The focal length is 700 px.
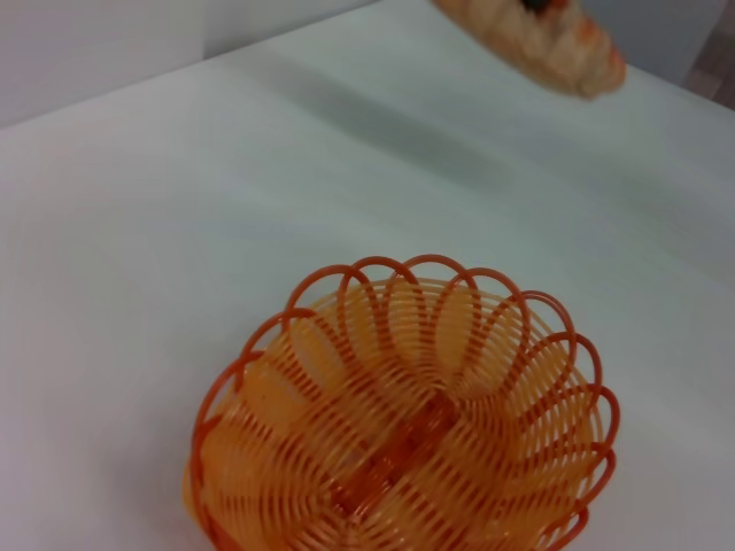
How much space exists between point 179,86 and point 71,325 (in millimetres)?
232

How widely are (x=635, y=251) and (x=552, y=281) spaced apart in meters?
0.080

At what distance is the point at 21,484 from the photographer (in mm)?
244

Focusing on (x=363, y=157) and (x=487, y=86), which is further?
(x=487, y=86)

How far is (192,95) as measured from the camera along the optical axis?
47.2cm

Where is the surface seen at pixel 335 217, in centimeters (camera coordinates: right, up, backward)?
(-1.4, 3.6, -40.3)

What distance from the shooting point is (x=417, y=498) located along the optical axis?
264 mm

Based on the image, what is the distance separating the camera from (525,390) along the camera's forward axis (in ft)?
0.996

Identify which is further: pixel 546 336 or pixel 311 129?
pixel 311 129

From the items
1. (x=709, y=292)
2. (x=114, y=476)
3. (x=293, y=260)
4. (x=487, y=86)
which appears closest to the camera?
(x=114, y=476)

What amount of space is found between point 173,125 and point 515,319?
0.821 ft

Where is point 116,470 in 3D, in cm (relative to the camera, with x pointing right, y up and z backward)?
(-8.8, -6.9, -25.5)

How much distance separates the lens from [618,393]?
1.128 ft

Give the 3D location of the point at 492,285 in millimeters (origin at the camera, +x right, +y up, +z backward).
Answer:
(73, -3, -384)

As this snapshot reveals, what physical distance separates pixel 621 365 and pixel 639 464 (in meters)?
0.061

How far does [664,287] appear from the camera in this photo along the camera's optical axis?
0.422 meters

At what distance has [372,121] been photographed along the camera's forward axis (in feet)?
1.650

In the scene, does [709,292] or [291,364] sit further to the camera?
[709,292]

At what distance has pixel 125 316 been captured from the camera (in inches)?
12.29

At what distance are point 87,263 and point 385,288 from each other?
5.58 inches

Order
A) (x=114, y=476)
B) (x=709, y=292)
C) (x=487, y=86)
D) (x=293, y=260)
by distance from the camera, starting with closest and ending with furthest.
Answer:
(x=114, y=476) < (x=293, y=260) < (x=709, y=292) < (x=487, y=86)

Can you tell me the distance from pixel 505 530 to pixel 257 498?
0.088 metres

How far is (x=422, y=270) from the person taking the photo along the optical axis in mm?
382
